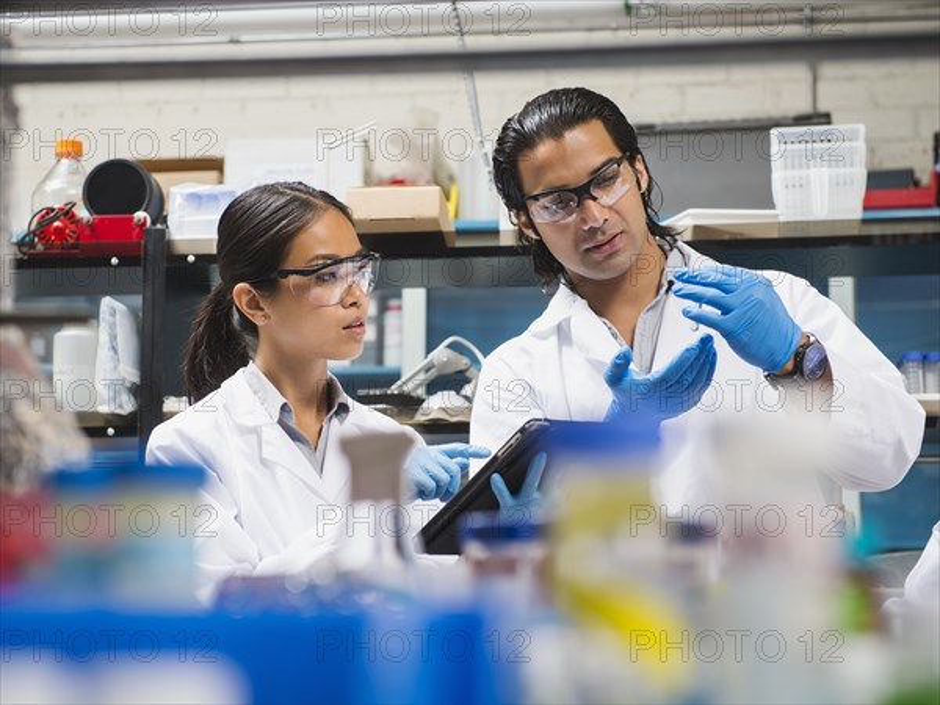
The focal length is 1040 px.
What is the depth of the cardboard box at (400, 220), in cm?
253.3
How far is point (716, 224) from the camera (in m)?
2.48
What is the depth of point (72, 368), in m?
2.72
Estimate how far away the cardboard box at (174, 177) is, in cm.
309.2
